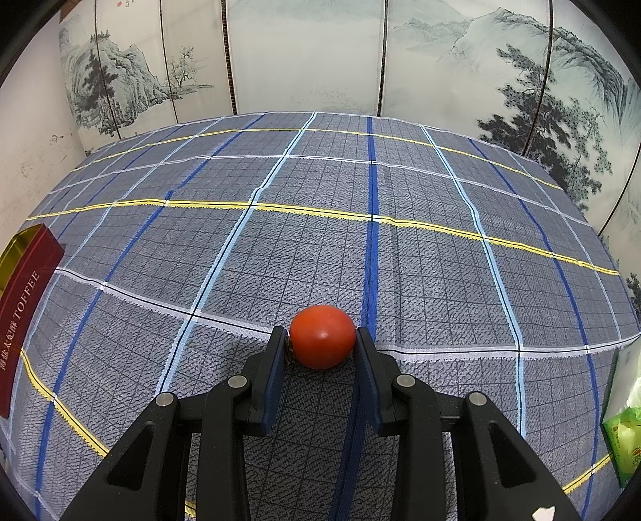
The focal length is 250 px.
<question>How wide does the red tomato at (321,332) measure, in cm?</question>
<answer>The red tomato at (321,332): about 2.9 cm.</answer>
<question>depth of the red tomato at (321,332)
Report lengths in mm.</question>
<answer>The camera is 101 mm from the red tomato at (321,332).</answer>
